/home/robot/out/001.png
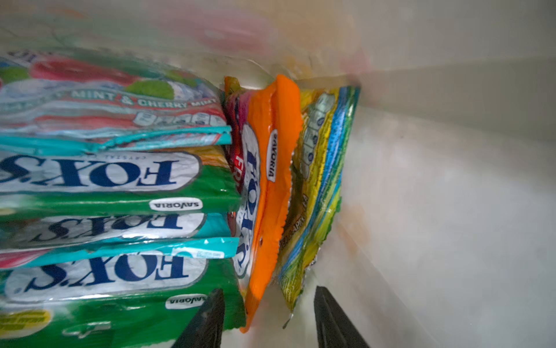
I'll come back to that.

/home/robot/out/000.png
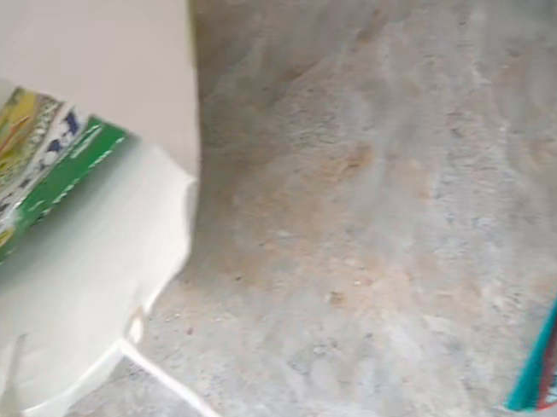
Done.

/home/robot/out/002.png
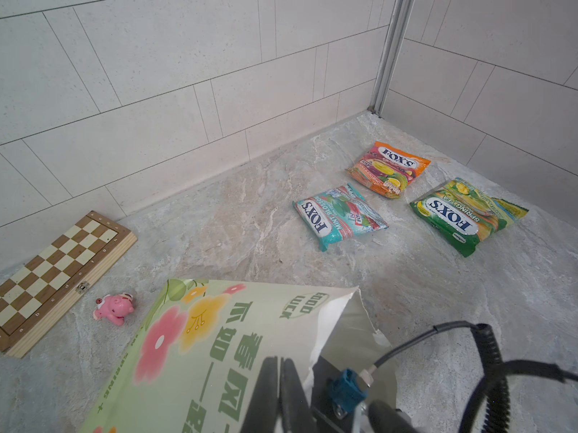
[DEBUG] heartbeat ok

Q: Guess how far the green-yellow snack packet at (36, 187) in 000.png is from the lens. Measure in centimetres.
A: 27.2 cm
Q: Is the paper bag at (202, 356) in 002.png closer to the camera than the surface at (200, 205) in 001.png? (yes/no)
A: No
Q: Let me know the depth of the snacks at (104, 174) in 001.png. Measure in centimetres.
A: 9.9 cm
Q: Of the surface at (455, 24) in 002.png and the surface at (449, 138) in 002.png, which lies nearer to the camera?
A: The surface at (455, 24) in 002.png
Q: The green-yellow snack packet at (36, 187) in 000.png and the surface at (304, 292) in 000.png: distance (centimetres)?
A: 13.6 cm
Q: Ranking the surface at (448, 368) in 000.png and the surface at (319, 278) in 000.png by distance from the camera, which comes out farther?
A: The surface at (319, 278) in 000.png
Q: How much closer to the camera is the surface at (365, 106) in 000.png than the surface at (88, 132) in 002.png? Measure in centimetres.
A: 14.6 cm
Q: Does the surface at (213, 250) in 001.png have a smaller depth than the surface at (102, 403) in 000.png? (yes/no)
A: Yes
